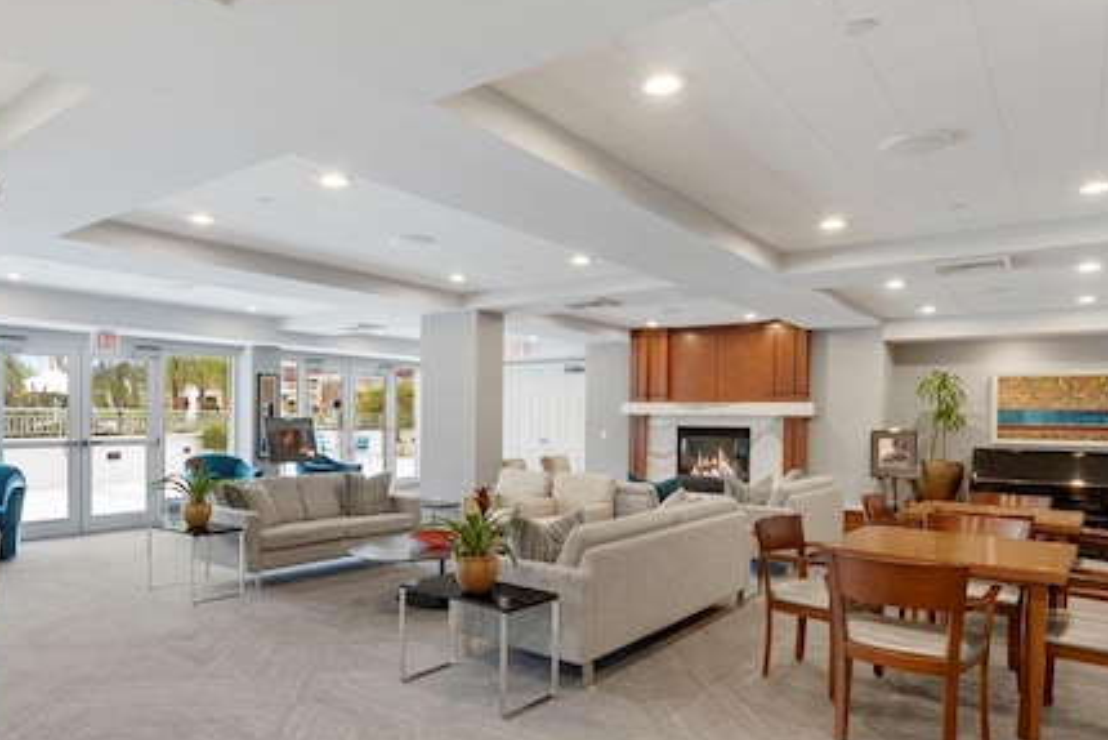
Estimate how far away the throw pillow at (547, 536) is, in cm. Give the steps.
Edges: (511, 528), (584, 522)
Actual size ≈ 38.8 cm
Size in the image = sqrt((584 - 511)^2 + (528 - 522)^2) = 73 px
Focal length ≈ 780 px
Distance from the camera = focal length * actual size / size in the image = 780 * 38.8 / 73 = 414.6 cm
